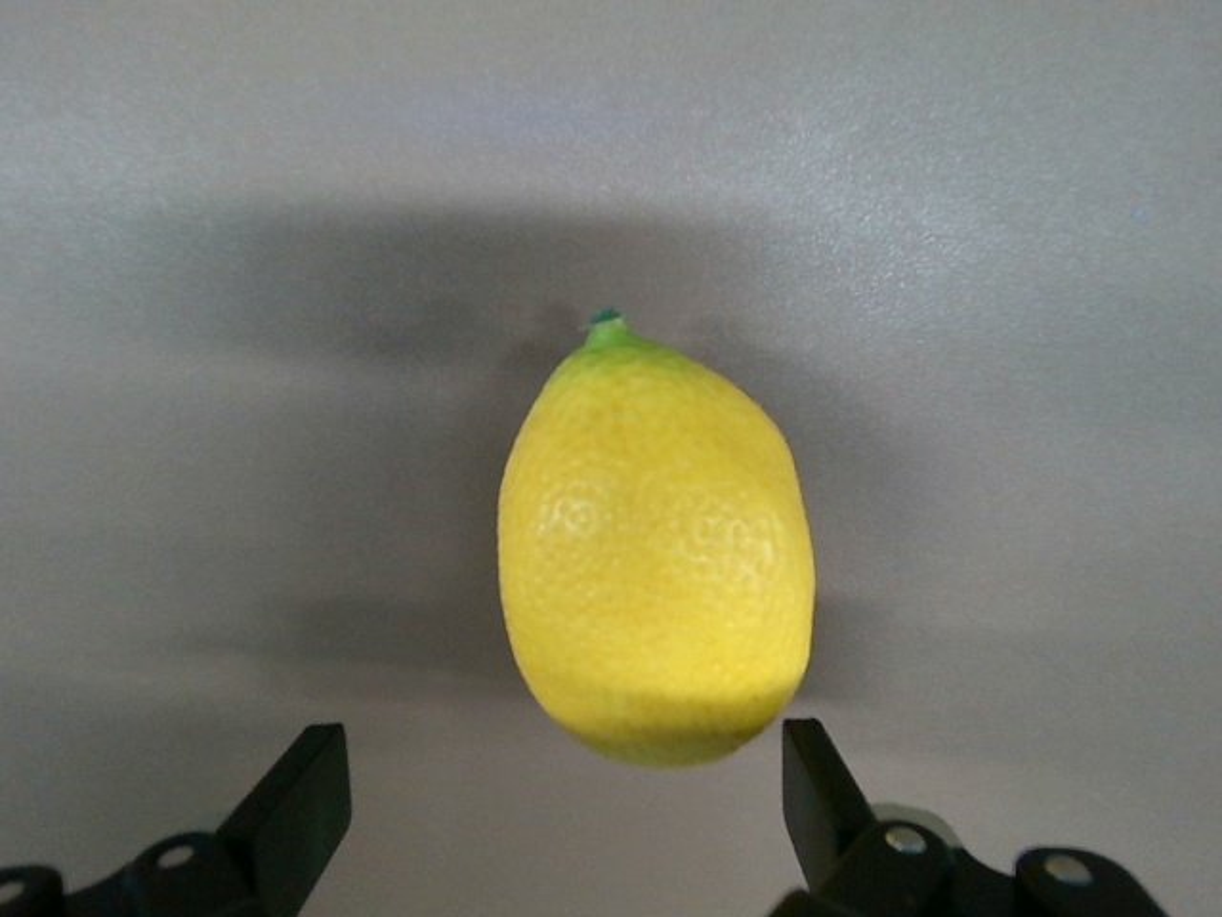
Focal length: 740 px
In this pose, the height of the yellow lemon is 0.053m.
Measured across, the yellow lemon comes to 0.066m.
